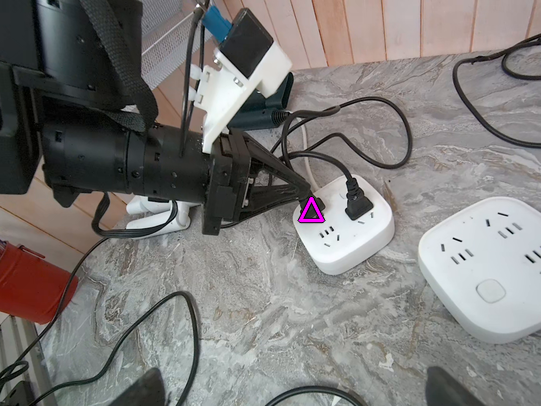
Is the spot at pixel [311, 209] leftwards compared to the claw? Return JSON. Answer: {"estimate": false}
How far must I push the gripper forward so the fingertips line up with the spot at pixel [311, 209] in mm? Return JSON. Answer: {"estimate_mm": 213}
